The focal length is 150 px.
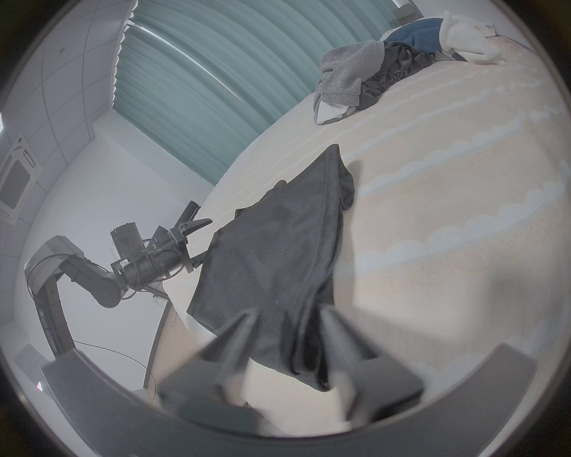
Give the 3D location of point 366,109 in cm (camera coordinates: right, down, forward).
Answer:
(15.5, -22.6, 22.5)

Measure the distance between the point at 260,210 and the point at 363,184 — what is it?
0.491ft

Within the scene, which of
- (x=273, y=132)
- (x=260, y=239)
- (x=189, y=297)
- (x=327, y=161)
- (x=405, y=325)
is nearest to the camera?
(x=405, y=325)

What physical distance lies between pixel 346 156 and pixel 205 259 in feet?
1.083

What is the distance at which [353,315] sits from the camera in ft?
0.296

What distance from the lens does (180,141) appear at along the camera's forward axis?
186.4 cm

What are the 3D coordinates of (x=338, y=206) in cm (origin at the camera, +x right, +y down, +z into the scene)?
(4.9, -2.1, 13.5)

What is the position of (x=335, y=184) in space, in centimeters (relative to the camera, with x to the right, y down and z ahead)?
(4.8, -4.3, 14.2)

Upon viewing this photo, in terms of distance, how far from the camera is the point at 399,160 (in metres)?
0.126

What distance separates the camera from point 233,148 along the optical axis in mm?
1855

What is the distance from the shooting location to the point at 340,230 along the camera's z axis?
0.132 meters

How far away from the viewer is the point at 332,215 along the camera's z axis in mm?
133

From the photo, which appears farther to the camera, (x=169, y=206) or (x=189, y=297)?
(x=169, y=206)

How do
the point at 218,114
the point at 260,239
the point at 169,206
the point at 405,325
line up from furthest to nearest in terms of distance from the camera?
1. the point at 169,206
2. the point at 218,114
3. the point at 260,239
4. the point at 405,325

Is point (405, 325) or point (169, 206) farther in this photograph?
point (169, 206)

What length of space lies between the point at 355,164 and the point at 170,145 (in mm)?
2922

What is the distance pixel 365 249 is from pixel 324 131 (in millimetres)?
291

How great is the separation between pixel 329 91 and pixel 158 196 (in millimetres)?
2878

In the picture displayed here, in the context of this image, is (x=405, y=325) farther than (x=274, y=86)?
No

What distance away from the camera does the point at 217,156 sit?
2.019 metres

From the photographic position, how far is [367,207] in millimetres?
130

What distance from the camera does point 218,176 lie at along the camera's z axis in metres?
2.390

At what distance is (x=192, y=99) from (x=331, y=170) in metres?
2.180
